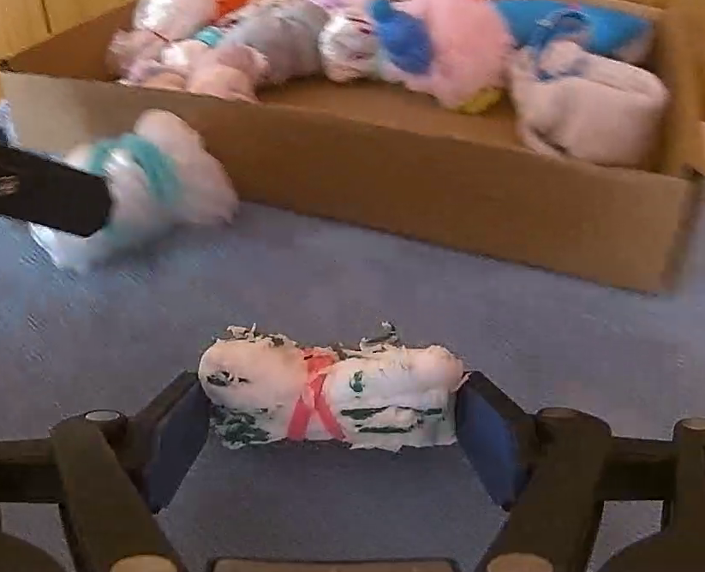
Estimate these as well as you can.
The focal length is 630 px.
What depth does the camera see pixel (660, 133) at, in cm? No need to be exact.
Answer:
23 centimeters
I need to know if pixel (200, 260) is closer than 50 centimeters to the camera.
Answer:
yes
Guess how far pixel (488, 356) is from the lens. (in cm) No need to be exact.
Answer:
18 centimeters
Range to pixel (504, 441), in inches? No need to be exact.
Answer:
4 inches
